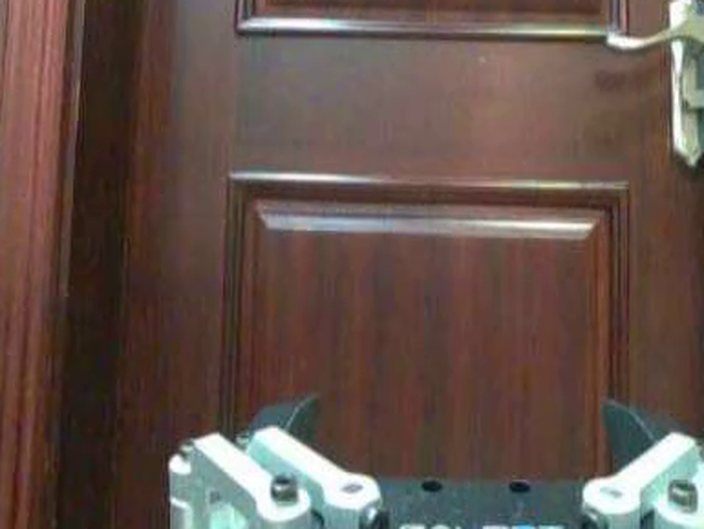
Depth reading at pixel (149, 500)? Give it in inches. Roughly is fine.
28 inches
Length of the straight line joining pixel (61, 52) and pixel (200, 233)? Give it in inches. Roughly is fine.
8 inches
Kindly provide the distance between pixel (611, 381) and pixel (86, 520). Give it in inches. Roughly is fine.
22 inches
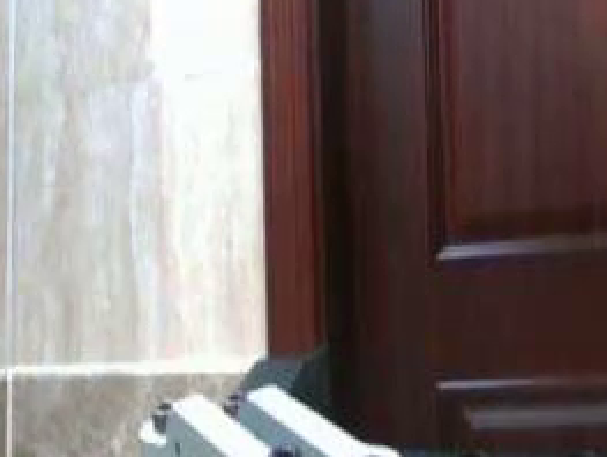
Depth reading at pixel (398, 227)? Give it in inches. Roughly is fine.
41 inches
Length of the straight line joining pixel (345, 153) and pixel (81, 229)? Give it in inches. Roughly is fine.
15 inches
Kindly provide the distance between pixel (428, 282) and pixel (398, 227). Give it in inches. Roughly is fine.
3 inches
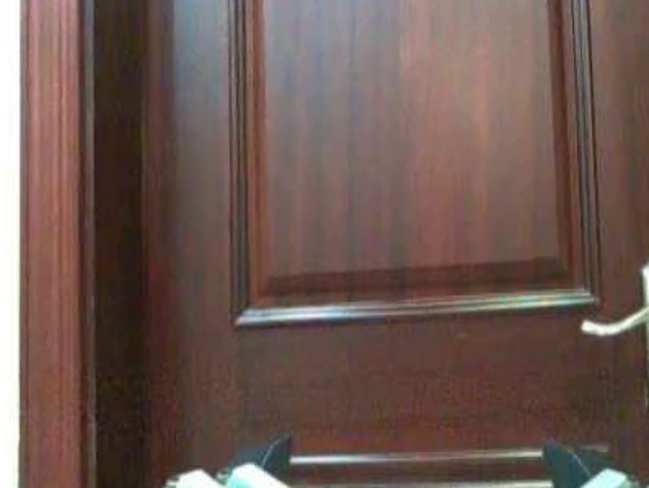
Depth reading at pixel (441, 361)? Give it in inches. Roughly is fine.
25 inches
Length of the straight line joining pixel (186, 181) and pixel (633, 126)? Give it in inches. Roughly is fine.
22 inches
Kindly provide the distance between pixel (441, 361) and pixel (429, 105). Give it in inches. Roughly is fine.
9 inches
